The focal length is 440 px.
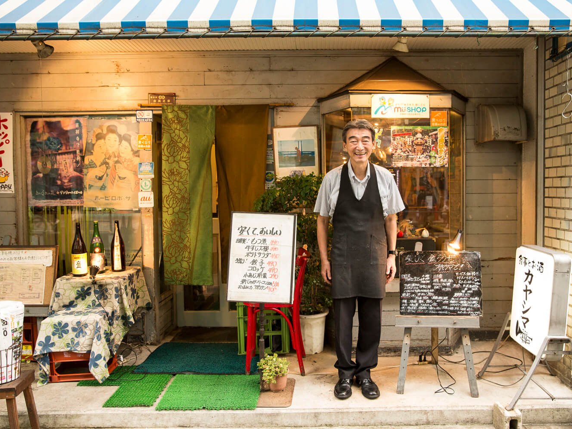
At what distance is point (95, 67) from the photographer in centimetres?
539

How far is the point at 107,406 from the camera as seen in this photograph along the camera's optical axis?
3.78 meters

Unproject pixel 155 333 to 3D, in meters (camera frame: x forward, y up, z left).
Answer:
(5.38, -1.46, 1.60)

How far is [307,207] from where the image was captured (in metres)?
5.15

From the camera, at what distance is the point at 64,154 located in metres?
5.39

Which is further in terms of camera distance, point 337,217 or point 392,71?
point 392,71

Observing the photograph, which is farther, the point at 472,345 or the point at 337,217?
the point at 472,345

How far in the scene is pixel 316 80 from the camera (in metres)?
5.31

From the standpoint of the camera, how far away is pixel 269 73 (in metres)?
5.34

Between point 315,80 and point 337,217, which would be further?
point 315,80

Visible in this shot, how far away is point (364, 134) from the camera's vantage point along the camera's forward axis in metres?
3.72

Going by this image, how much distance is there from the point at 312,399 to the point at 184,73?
13.0ft

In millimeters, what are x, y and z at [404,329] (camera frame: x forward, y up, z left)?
(3890, -1033, -1067)

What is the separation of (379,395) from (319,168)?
264 centimetres

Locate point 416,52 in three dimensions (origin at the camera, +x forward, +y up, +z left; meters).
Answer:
(5.26, 1.97, -1.58)

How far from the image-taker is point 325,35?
3.59 meters

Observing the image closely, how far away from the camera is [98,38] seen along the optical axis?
3.69m

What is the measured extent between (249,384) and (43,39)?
3.54 m

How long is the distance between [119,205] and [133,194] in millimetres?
225

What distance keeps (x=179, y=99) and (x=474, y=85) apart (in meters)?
3.62

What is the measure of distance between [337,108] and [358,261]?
6.64 feet
